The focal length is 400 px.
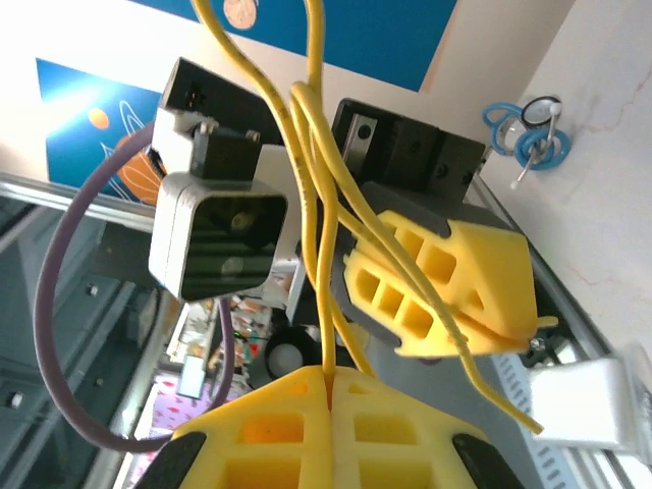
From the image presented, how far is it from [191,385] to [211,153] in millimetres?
3773

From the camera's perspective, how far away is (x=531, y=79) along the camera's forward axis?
22.77 inches

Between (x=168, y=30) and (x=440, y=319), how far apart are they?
658 mm

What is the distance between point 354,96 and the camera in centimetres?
66.4

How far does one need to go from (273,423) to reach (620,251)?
413 millimetres

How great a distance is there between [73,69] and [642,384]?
2.754ft

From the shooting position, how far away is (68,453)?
4.42m

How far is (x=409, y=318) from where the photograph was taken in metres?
0.14

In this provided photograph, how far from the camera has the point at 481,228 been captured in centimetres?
12.5

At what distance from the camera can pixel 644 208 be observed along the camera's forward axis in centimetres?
35.7

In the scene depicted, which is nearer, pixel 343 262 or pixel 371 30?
pixel 343 262

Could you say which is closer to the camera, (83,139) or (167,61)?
(167,61)

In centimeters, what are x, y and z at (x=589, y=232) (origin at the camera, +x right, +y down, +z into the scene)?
(27.4, -1.2, 41.0)

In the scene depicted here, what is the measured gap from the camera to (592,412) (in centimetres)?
33.3

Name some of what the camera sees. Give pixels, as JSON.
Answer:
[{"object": "light-blue coiled cord", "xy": [528, 134]}]

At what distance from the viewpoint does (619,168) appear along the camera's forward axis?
0.39 meters

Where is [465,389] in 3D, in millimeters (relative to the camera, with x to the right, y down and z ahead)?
(196, 201, 552)

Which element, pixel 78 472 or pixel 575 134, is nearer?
pixel 575 134
